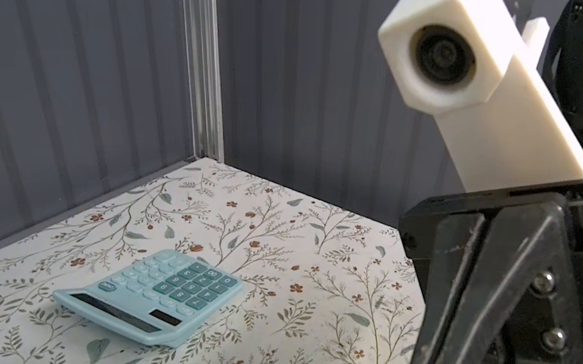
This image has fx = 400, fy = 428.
Q: i need the depth for pixel x=387, y=258
Answer in inches. Roughly is fine.
A: roughly 23 inches
Q: Which is nearer in depth, pixel x=329, y=86 or pixel x=379, y=284?
A: pixel x=379, y=284
Q: For this image, determine the depth of pixel x=206, y=79. Answer in inches. Roughly is fine.
A: roughly 32 inches
